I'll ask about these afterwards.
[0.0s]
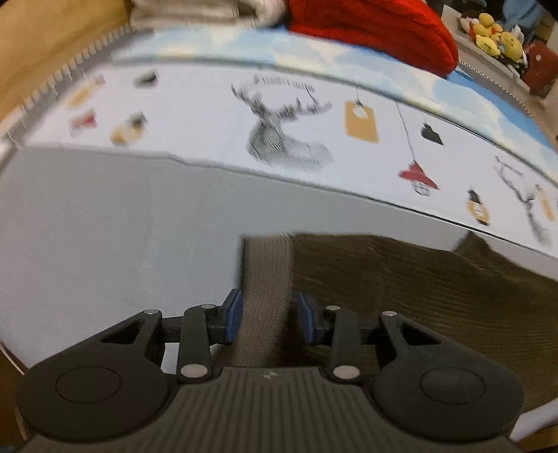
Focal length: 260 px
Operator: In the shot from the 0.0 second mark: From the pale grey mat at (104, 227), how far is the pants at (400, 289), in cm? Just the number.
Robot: 34.4
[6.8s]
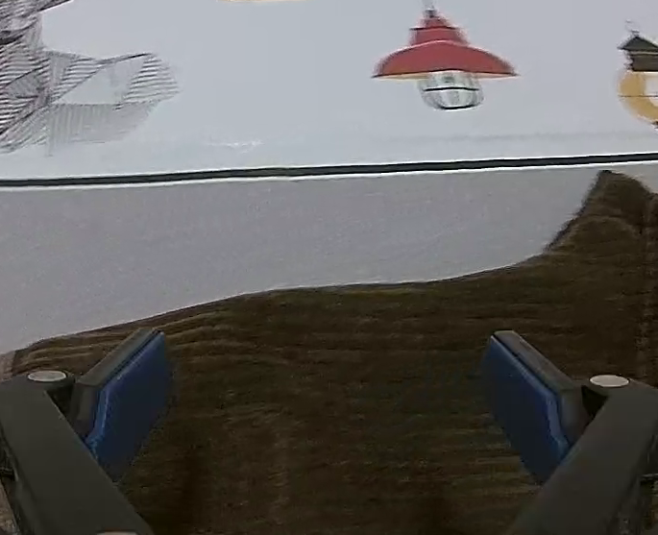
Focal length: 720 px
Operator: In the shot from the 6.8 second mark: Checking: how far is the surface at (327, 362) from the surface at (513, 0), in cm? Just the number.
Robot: 27.3
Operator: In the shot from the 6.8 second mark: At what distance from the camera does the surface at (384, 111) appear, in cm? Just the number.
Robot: 36.2
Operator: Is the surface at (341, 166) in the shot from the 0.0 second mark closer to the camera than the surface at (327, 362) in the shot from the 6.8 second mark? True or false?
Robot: False.
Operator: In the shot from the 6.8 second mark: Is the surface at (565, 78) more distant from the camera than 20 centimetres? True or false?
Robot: True.
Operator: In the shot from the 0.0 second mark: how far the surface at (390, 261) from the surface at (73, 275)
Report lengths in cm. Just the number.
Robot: 35.3
